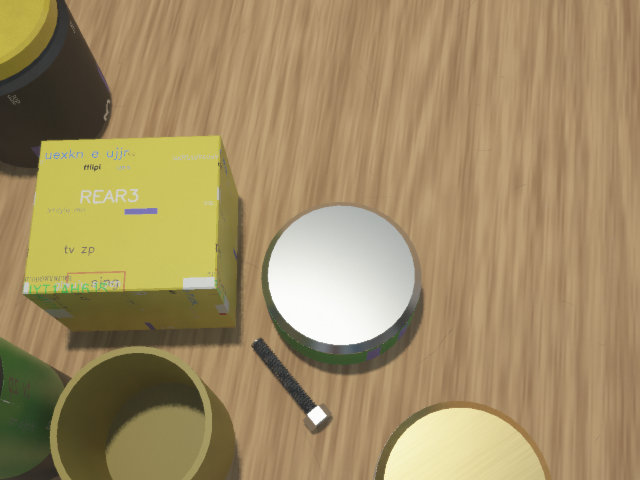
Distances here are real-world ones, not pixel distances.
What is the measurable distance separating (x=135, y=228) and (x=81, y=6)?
0.713ft

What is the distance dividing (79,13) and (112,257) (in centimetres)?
22.3

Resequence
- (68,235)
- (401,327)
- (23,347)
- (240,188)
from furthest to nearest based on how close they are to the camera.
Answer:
1. (240,188)
2. (23,347)
3. (401,327)
4. (68,235)

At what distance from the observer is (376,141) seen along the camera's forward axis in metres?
0.46

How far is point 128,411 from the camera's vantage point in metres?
0.40

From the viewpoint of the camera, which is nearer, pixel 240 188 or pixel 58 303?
pixel 58 303

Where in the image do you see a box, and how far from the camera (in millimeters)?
[134,234], 361 millimeters

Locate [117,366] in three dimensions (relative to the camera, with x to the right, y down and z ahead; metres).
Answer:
(-0.095, 0.059, 0.351)

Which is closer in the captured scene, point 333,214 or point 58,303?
point 58,303

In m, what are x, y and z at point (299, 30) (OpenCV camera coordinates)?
(-0.013, -0.137, 0.490)

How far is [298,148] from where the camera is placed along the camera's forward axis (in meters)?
0.46

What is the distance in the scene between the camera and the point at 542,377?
1.329 feet

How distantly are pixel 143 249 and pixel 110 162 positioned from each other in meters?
0.05

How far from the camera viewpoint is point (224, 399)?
405 mm

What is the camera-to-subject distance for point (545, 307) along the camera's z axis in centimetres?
41.9

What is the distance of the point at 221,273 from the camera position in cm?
36.9

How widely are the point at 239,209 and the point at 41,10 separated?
5.94 inches

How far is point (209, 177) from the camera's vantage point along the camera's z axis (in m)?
0.37
